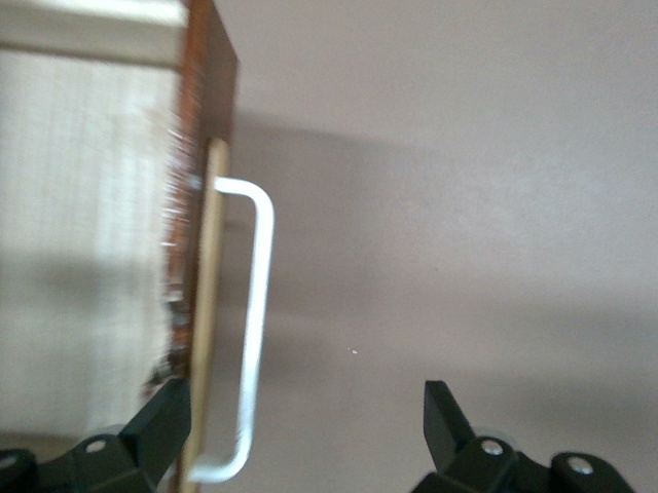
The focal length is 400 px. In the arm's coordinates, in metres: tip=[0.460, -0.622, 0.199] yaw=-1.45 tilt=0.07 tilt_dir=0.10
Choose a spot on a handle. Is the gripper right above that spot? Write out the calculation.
Handle: pixel (209, 469)
Spot straight below the gripper: (321, 313)
Gap right in the image ≈ -0.058 m
Gap up in the image ≈ -0.058 m
Image right, in the arm's axes = (cos(yaw), sin(yaw)) = (cos(-1.45), sin(-1.45)) = (0.121, -0.993)
Image up, in the arm's axes = (-sin(yaw), cos(yaw)) = (0.993, 0.121)
Move = gap right * image right + gap up * image up = -0.058 * (0.121, -0.993) + (-0.058) * (0.993, 0.121) = (-0.065, 0.051) m
Goal = tip + move = (0.460, -0.622) + (-0.065, 0.051) = (0.395, -0.571) m
Length of the move = sqrt((-0.065)^2 + 0.051^2) = 0.083 m
Lined up (within 0.02 m)? 0.083 >= 0.02, so no
